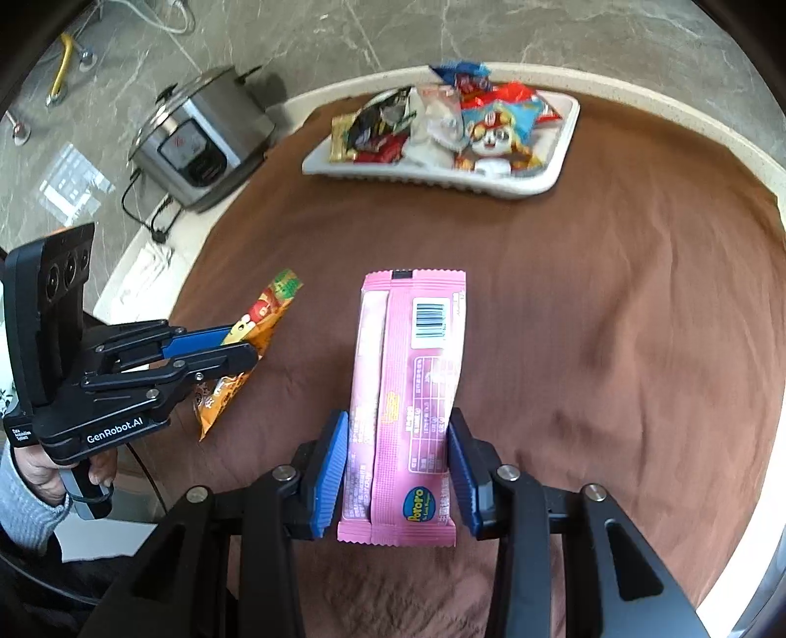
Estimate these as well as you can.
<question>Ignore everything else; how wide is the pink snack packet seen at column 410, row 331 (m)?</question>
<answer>0.040 m</answer>
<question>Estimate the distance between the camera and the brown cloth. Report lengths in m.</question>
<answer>0.133 m</answer>
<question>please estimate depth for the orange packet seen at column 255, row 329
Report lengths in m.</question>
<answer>0.169 m</answer>
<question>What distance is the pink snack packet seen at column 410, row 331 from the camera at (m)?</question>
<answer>0.124 m</answer>
